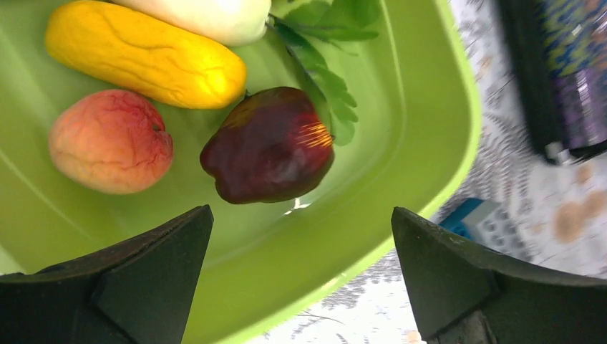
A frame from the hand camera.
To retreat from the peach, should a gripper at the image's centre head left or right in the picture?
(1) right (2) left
1
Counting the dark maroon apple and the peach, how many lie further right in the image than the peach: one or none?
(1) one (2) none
1
